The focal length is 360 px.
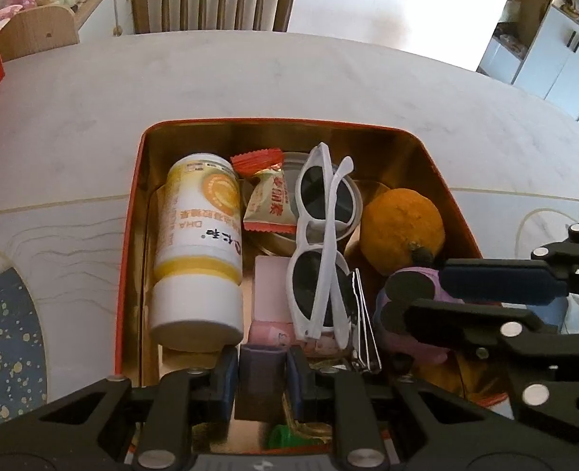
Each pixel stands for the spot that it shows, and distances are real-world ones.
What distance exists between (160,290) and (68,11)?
460 mm

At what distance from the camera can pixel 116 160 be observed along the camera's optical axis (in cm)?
25.8

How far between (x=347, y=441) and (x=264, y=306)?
0.405 feet

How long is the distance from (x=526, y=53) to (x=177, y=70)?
114.04 inches

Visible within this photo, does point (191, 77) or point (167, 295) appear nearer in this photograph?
point (167, 295)

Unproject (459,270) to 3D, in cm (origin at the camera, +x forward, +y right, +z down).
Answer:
(12.9, 6.8, 1.2)

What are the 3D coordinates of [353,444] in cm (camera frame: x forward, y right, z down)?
(6.1, 1.3, 4.1)

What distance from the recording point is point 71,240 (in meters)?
0.208

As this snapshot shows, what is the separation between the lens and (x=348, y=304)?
17.6 centimetres

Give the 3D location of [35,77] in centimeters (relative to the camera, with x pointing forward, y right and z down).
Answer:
(32.6, -30.4, -20.5)

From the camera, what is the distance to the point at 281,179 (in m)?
0.202

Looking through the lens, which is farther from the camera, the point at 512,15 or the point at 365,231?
the point at 512,15

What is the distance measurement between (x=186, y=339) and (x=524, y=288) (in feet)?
0.472

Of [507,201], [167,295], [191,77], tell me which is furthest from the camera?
[191,77]

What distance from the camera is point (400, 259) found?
190 millimetres

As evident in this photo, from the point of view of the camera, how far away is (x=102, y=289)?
0.634ft

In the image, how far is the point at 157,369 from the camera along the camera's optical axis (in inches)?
6.42

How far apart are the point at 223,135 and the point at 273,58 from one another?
23.6cm

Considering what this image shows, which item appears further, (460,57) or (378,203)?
(460,57)

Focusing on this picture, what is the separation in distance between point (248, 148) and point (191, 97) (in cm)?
14.1

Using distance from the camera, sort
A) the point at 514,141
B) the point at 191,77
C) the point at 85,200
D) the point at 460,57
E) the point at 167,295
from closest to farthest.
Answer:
the point at 167,295 → the point at 85,200 → the point at 191,77 → the point at 514,141 → the point at 460,57

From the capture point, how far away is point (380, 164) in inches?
10.06

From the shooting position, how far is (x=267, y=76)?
1.200 feet
